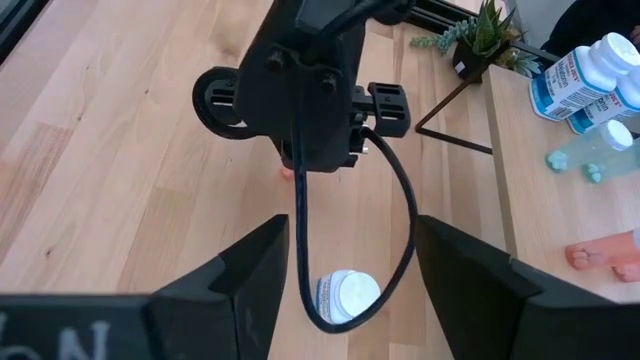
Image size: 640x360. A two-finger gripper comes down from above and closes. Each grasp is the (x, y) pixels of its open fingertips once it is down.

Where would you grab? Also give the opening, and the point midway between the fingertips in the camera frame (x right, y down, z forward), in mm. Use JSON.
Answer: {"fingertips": [[325, 265], [348, 343]], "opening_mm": 69, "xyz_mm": [16, 115, 290]}

